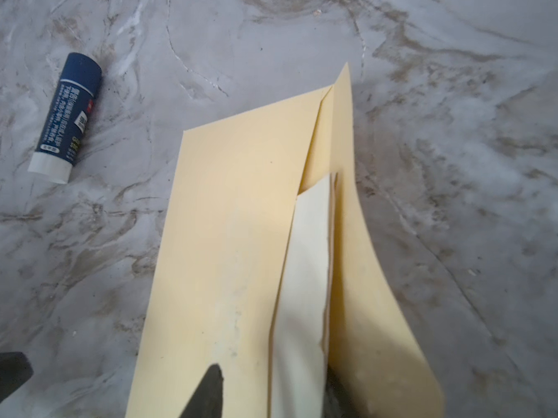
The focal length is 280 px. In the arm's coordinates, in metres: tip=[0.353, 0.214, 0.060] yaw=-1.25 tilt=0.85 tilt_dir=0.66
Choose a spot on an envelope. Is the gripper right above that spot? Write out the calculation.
Envelope: at (254, 158)
Going straight down, the gripper lands at: (280, 369)
Gap right in the image ≈ -0.020 m
Gap up in the image ≈ 0.101 m
Image right, in the arm's axes = (cos(yaw), sin(yaw)) = (cos(-1.25), sin(-1.25)) = (0.315, -0.949)
Image up, in the arm's axes = (-sin(yaw), cos(yaw)) = (0.949, 0.315)
Move = gap right * image right + gap up * image up = -0.020 * (0.315, -0.949) + 0.101 * (0.949, 0.315) = (0.090, 0.051) m
Goal = tip + move = (0.353, 0.214) + (0.090, 0.051) = (0.443, 0.265) m
Distance to move = sqrt(0.090^2 + 0.051^2) = 0.103 m
Lined up (within 0.02 m)? 0.103 >= 0.02, so no
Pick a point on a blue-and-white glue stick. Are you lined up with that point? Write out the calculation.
Blue-and-white glue stick: at (57, 146)
Going straight down, the gripper lands at: (280, 369)
Gap right in the image ≈ -0.175 m
Gap up in the image ≈ 0.135 m
Image right, in the arm's axes = (cos(yaw), sin(yaw)) = (cos(-1.25), sin(-1.25)) = (0.315, -0.949)
Image up, in the arm's axes = (-sin(yaw), cos(yaw)) = (0.949, 0.315)
Move = gap right * image right + gap up * image up = -0.175 * (0.315, -0.949) + 0.135 * (0.949, 0.315) = (0.073, 0.209) m
Goal = tip + move = (0.353, 0.214) + (0.073, 0.209) = (0.426, 0.423) m
Distance to move = sqrt(0.073^2 + 0.209^2) = 0.221 m
Lined up (within 0.02 m)? 0.221 >= 0.02, so no
